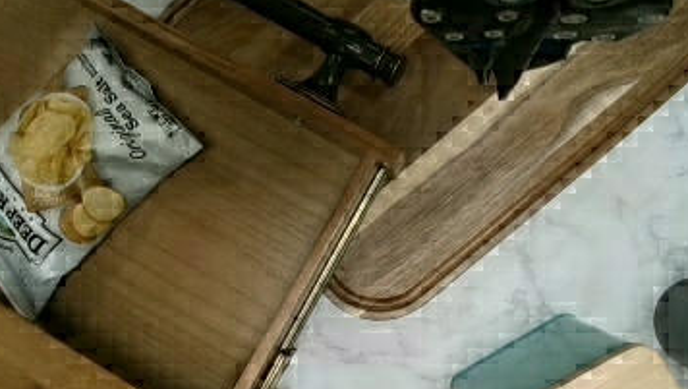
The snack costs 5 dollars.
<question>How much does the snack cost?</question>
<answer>The snack costs 5 dollars.</answer>
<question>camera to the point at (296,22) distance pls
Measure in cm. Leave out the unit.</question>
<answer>40.9</answer>
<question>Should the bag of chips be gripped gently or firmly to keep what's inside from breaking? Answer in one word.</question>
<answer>Gently</answer>
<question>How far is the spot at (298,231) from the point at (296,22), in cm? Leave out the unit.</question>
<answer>15.2</answer>
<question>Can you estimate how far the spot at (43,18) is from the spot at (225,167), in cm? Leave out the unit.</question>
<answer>18.4</answer>
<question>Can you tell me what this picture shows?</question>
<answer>A bag of sea salt chips lies in an open wooden drawer, with a dark handle, a wooden board-like surface and a white marbled surface nearby.</answer>
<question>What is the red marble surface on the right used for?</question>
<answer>The marble surface is white, not red.</answer>
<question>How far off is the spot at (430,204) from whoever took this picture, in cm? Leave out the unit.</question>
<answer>46.2</answer>
